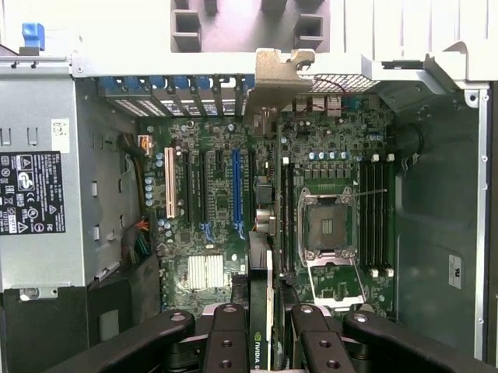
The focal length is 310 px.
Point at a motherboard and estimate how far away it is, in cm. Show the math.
Position in the image: (222, 178)
Edges: (148, 211), (393, 205)
Size in pixels = sqrt((393 - 148)^2 + (211 - 205)^2) = 245 px
Actual size: about 31.5 cm
Depth = focal length * actual size / size in pixels = 310 * 31.5 / 245 = 39.9 cm
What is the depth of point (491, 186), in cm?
25.0
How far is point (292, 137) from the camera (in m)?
0.388
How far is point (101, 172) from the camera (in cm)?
27.9
